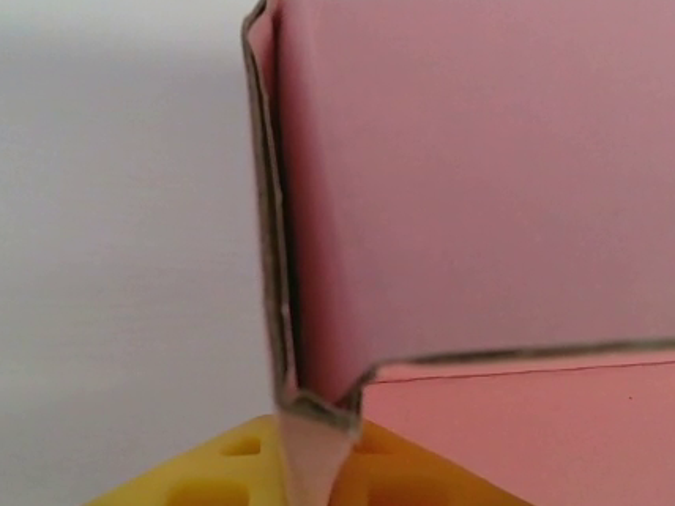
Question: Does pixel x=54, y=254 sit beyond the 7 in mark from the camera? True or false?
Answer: true

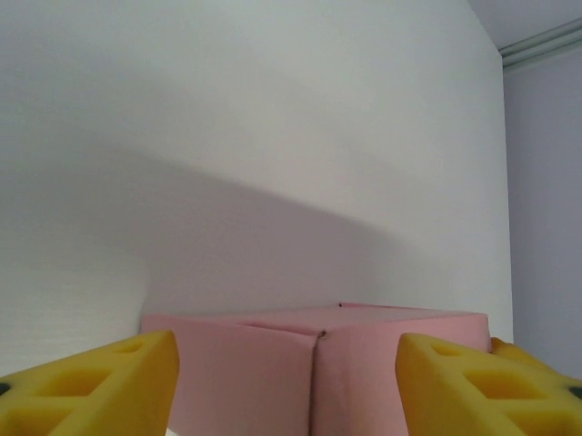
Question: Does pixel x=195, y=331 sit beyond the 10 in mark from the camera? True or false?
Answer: false

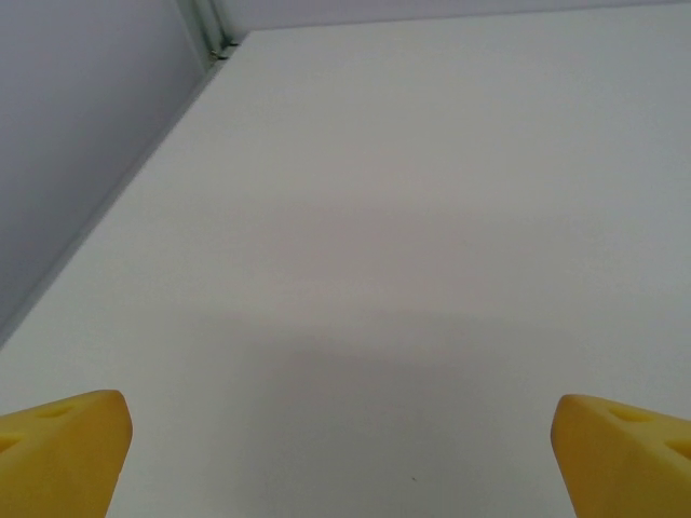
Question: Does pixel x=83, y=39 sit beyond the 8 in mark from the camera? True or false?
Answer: true

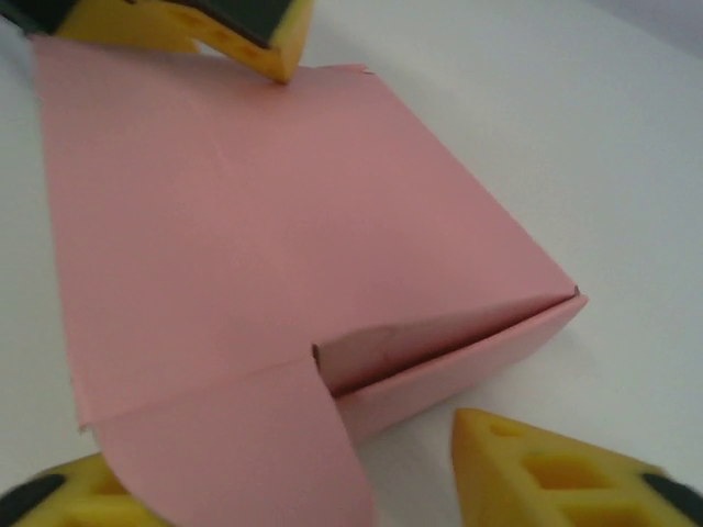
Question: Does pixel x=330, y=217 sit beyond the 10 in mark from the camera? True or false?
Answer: false

